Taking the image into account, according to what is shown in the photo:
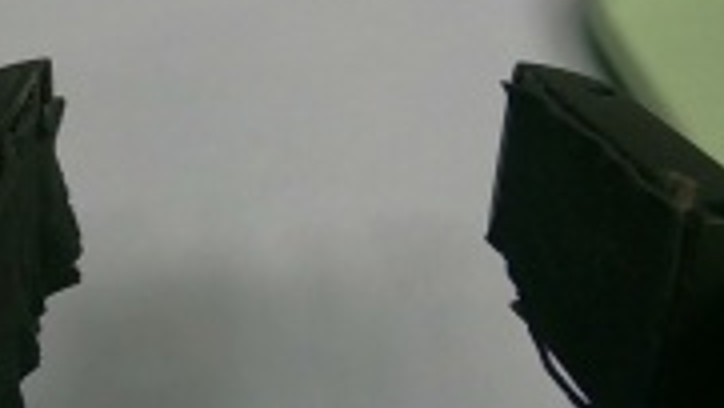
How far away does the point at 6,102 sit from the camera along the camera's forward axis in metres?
0.084

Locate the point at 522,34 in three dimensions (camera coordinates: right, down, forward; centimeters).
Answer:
(3.8, -4.2, 22.0)

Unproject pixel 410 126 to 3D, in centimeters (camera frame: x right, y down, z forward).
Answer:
(1.0, -1.7, 19.4)

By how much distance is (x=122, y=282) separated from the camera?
0.157m

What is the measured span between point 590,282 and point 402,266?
8.5 centimetres

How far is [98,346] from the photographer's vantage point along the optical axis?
0.491ft

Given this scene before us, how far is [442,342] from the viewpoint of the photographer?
0.166 metres

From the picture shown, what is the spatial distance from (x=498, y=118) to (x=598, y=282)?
0.117 metres

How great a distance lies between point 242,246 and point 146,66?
5.0 centimetres

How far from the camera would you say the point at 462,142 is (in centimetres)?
19.5

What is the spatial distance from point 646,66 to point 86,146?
0.401 ft

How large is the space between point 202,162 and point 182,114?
1.3 centimetres

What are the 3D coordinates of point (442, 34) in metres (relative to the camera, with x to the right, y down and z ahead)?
(0.019, -0.041, 0.214)

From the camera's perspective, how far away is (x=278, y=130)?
0.609ft

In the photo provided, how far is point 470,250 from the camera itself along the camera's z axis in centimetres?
17.9

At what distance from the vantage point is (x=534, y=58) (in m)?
0.216

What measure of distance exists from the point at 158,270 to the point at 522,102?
0.086 metres

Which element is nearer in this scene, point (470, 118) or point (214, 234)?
point (214, 234)

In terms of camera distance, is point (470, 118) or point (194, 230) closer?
point (194, 230)

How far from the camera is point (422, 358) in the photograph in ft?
0.537
